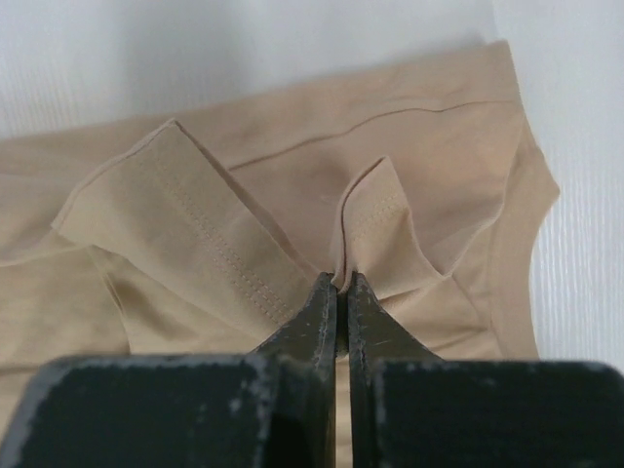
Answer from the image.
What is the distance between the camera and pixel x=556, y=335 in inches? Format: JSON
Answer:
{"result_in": 10.5}
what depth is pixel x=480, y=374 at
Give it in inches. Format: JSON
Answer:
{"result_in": 1.3}
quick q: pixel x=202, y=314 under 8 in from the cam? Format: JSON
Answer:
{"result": false}
